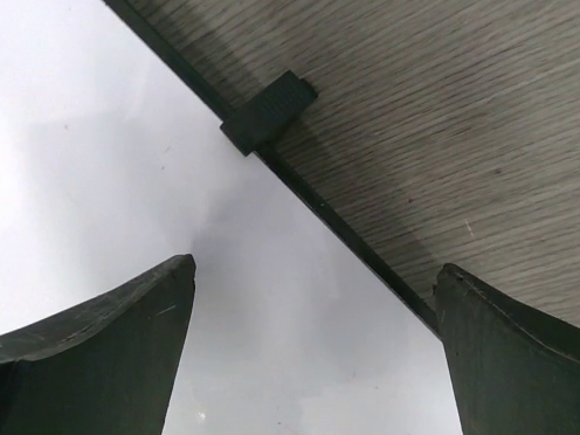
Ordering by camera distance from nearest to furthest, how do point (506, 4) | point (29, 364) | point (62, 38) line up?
1. point (29, 364)
2. point (506, 4)
3. point (62, 38)

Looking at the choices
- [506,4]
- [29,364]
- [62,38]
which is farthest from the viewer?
[62,38]

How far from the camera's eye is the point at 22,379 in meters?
0.067

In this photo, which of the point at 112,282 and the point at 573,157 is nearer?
the point at 573,157

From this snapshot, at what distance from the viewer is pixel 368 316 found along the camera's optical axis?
165mm

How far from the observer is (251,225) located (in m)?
0.163

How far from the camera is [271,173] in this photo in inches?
6.24

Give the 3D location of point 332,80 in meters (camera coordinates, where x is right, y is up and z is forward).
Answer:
(0.016, 0.050, 0.166)

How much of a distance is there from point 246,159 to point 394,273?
76mm

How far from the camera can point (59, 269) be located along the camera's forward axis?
0.177 m

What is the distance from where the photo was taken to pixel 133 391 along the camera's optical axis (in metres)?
0.106

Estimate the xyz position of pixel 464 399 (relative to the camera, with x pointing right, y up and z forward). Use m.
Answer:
(0.046, -0.047, 0.116)

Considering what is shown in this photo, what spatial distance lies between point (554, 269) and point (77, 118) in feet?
0.592

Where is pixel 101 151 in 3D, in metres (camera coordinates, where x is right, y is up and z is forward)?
(-0.066, 0.023, 0.165)

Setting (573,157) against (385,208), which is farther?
(385,208)

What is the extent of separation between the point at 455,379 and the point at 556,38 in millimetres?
108

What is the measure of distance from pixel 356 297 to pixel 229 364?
0.055 m

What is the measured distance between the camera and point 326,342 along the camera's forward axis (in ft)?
0.555

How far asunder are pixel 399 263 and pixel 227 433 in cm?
9.5

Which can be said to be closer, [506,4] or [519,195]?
[506,4]

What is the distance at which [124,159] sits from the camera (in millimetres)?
164

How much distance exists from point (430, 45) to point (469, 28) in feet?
0.042

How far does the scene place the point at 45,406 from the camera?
0.238ft
